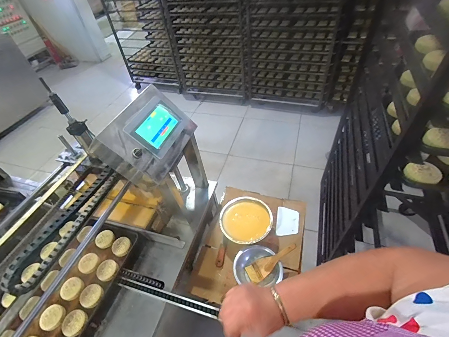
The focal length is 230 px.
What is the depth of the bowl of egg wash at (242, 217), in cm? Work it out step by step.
Edge pixels: (218, 221), (272, 221)
Actual size across the view ≈ 23.9 cm
Size in the image = 272 - 218 = 54 px
Depth = focal length × actual size / size in the image = 230 × 23.9 / 54 = 101.8 cm
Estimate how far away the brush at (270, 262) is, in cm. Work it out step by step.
Edge pixels: (248, 276), (296, 246)
Actual size across the view ≈ 22.1 cm
Size in the image = √((296 - 248)² + (276 - 246)²) = 57 px
Depth = focal length × actual size / size in the image = 230 × 22.1 / 57 = 89.2 cm
